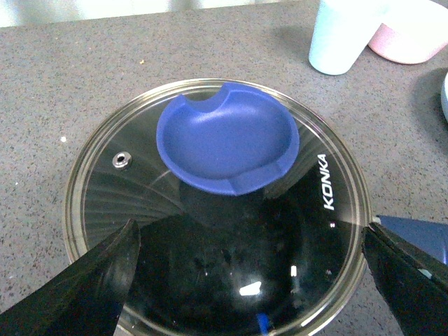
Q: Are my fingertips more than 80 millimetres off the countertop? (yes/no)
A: yes
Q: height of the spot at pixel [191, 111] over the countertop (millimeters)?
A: 125
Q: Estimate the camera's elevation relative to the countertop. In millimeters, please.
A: 216
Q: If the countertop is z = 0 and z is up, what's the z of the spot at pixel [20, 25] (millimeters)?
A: 0
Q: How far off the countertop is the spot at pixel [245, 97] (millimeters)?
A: 127
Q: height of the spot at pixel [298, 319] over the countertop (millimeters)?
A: 77
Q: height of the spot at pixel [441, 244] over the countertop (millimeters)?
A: 82
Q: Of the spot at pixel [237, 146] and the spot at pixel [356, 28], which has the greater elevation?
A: spot at pixel [237, 146]
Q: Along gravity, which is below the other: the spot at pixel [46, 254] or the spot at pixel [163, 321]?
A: spot at pixel [46, 254]
